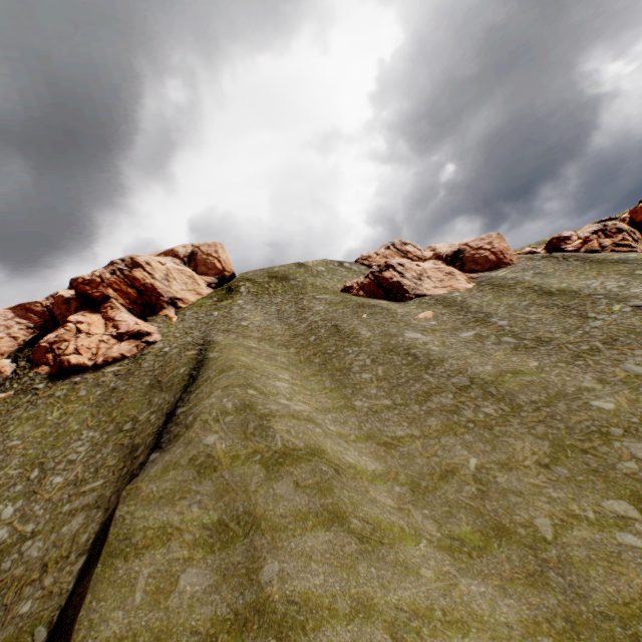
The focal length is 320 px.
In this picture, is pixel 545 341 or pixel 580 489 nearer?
pixel 580 489

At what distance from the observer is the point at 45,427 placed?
30.7 metres

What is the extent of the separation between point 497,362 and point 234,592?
22.4 metres

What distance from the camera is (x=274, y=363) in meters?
28.9

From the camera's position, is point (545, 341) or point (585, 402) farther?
point (545, 341)

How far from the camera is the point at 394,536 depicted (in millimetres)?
12828

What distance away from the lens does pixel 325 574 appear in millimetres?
10898

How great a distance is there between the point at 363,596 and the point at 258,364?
18.9m

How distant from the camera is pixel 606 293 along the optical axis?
2941 centimetres

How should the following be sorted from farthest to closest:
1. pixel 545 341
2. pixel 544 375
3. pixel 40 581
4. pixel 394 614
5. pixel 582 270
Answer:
pixel 582 270
pixel 545 341
pixel 544 375
pixel 40 581
pixel 394 614

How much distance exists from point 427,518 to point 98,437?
2771 centimetres

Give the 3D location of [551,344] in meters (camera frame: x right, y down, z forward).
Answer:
(18.37, 1.88, 25.61)

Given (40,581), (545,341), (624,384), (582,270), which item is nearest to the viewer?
(40,581)

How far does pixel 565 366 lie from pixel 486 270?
2569cm

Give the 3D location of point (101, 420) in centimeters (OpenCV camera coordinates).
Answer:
(-2064, 940, 3023)

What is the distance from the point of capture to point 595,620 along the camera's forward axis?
10273 mm

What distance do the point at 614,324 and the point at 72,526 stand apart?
40.6 metres

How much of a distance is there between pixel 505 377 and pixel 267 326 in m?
26.9

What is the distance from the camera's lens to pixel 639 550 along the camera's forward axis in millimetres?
11977

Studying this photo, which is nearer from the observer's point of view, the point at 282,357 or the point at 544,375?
the point at 544,375

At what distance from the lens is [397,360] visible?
27.4 meters

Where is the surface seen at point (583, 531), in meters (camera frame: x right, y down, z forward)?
(10.53, 8.43, 12.88)

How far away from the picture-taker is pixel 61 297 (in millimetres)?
47000
